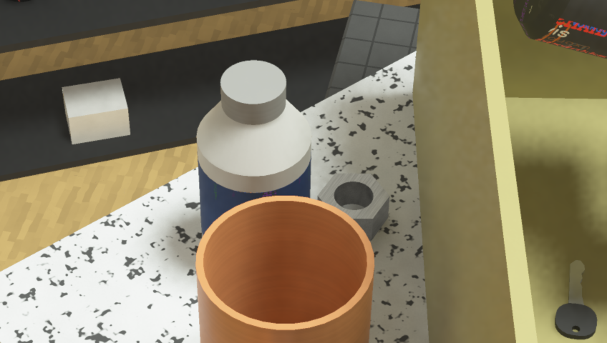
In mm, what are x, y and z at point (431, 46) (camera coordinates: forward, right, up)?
(718, 63, 62)

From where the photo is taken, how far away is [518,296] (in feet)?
1.445

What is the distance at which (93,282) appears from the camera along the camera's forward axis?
0.729m

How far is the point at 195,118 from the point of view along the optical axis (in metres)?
1.993

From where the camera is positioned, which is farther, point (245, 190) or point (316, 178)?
point (316, 178)

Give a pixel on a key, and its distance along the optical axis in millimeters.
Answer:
(575,309), 714 millimeters

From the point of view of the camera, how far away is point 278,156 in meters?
0.676

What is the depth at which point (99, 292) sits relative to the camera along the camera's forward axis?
0.725 metres

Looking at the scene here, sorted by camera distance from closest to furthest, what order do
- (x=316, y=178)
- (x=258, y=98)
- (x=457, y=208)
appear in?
(x=457, y=208) < (x=258, y=98) < (x=316, y=178)

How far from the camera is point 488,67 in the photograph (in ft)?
1.687

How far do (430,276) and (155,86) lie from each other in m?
1.372

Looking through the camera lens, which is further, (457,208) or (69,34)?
(69,34)

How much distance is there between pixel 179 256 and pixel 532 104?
0.223m

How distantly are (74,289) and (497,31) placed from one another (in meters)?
0.265

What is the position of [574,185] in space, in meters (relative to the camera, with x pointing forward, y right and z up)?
(0.778, 0.144, -0.007)

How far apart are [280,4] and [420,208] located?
4.755 feet

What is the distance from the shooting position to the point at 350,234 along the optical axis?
2.024ft

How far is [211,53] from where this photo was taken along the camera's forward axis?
2088 mm
